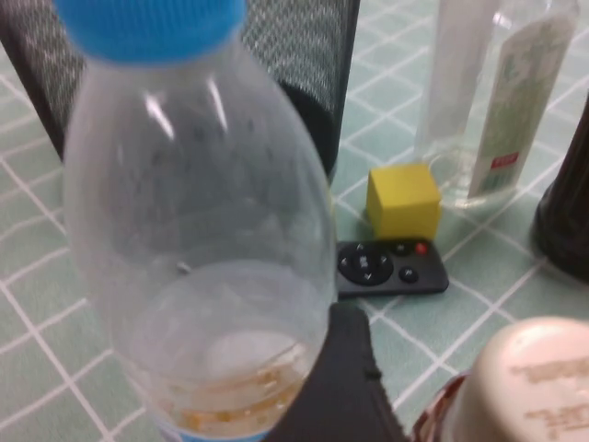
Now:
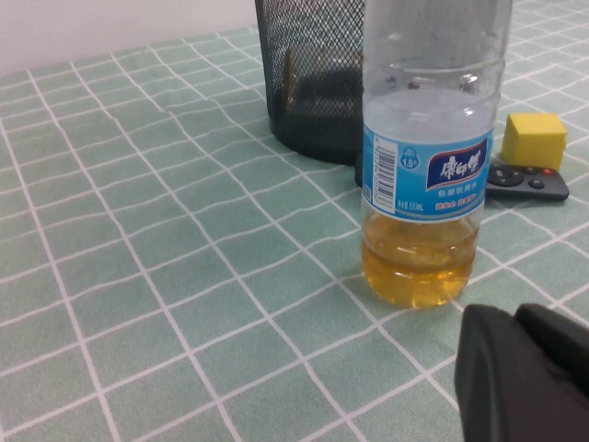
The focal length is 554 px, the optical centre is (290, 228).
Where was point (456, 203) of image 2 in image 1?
out of view
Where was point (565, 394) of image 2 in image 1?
on the gripper
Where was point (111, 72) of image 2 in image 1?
out of view
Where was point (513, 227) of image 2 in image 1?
[385, 350]
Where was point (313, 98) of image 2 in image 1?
hidden
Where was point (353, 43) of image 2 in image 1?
hidden
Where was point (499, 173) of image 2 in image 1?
[363, 262]
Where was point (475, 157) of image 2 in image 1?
hidden
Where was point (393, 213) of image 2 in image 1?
out of view
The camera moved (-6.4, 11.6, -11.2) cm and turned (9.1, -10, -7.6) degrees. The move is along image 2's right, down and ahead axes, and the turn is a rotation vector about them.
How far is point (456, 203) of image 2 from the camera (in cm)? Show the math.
In image 1: out of view, so can't triangulate
Depth ≈ 27.3 cm
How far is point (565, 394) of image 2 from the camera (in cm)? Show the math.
In image 1: it moves with the camera, so can't triangulate
Depth ≈ 7.2 cm
